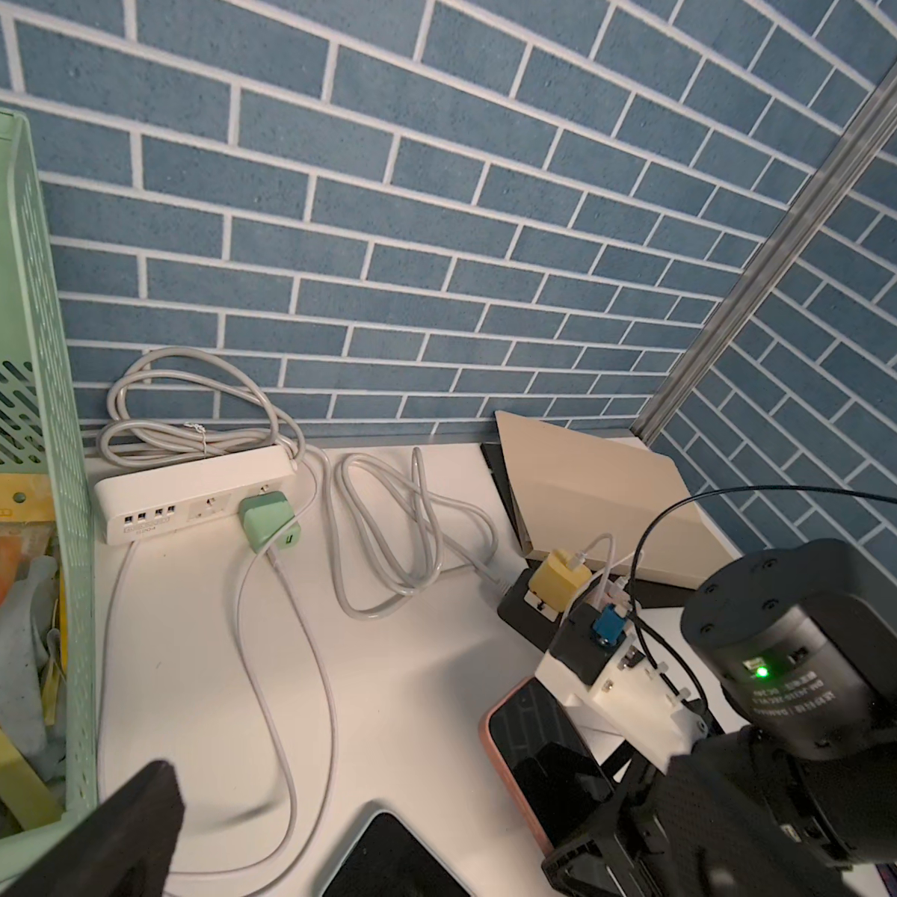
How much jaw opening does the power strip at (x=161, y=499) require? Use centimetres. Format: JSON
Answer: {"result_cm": 5.3}
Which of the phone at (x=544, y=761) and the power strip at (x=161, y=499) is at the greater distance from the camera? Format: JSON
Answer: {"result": "power strip"}
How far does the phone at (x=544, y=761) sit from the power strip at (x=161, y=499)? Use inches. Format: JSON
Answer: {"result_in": 13.3}
